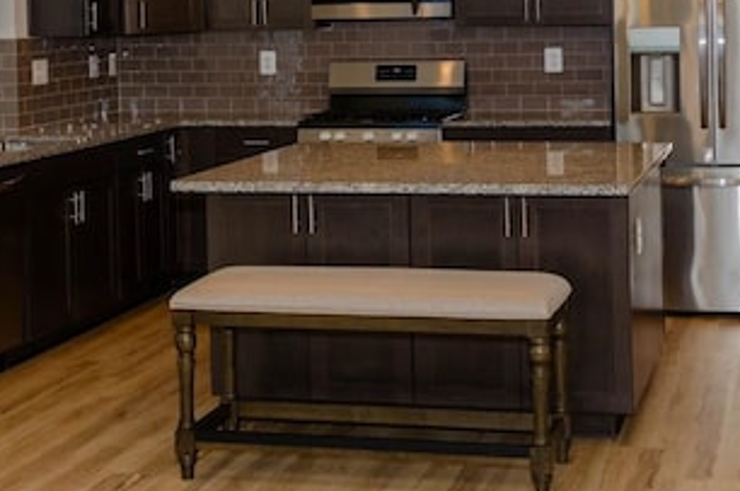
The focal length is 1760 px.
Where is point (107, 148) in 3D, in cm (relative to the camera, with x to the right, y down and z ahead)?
(-122, -45, 814)

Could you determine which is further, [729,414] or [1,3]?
[1,3]

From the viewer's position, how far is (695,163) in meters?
8.33

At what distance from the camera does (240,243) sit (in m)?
6.07

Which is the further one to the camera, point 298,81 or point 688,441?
point 298,81

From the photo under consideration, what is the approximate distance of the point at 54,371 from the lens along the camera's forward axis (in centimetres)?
719

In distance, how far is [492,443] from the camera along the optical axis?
216 inches

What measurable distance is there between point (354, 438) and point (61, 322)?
8.36ft

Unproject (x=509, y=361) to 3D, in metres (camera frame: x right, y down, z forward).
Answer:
(0.46, 0.38, 5.88)

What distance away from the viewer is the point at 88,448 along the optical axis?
233 inches

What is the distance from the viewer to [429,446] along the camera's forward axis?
542cm

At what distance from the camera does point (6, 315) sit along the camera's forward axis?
277 inches

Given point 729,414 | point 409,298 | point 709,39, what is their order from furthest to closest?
point 709,39
point 729,414
point 409,298

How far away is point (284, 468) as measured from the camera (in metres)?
5.64

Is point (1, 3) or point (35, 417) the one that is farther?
point (1, 3)

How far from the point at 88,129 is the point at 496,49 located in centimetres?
223

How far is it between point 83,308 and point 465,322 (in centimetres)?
316

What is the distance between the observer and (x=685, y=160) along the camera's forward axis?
8.34 meters

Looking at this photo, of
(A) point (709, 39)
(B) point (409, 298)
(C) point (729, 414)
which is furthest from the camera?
(A) point (709, 39)

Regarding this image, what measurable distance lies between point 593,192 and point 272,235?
1128 mm

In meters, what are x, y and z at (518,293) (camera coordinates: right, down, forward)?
(0.43, 0.14, 5.17)

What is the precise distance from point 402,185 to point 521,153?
3.67 ft

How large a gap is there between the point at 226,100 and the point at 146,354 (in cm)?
255
